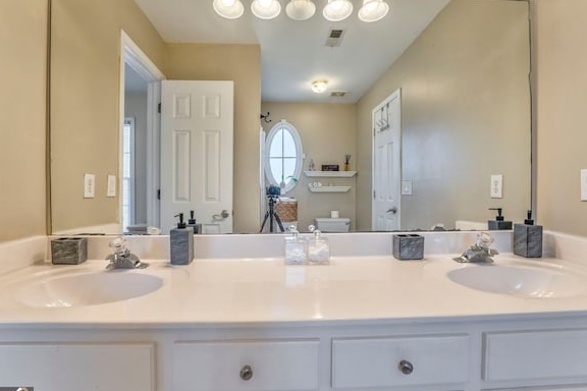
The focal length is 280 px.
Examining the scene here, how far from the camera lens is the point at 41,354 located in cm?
62

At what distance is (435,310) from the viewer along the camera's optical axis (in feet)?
2.18

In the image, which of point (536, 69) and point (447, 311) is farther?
point (536, 69)

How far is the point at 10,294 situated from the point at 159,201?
0.55 m

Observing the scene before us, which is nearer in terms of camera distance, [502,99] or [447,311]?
[447,311]

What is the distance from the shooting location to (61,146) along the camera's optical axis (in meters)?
1.15

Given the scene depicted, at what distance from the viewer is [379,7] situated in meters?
1.22

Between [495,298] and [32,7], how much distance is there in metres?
1.78

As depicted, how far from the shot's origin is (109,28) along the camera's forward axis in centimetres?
121

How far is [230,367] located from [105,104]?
1.17 meters

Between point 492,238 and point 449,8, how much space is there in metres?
1.01

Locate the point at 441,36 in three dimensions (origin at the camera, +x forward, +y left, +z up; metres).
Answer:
(1.27, -0.67, 0.72)

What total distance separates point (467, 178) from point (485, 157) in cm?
12

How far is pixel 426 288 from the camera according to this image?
2.62 feet

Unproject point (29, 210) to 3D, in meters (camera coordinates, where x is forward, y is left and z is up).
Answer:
(1.05, 0.97, -0.05)

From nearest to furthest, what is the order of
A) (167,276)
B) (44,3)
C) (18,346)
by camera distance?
(18,346)
(167,276)
(44,3)

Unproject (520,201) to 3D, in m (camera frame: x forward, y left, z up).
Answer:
(1.24, -1.00, -0.02)

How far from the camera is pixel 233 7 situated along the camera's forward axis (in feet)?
3.96

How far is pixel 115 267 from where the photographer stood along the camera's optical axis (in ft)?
3.37

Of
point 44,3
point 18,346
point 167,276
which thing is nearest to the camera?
point 18,346

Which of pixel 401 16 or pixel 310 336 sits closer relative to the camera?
pixel 310 336

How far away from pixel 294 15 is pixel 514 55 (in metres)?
0.99

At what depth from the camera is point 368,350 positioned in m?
0.64
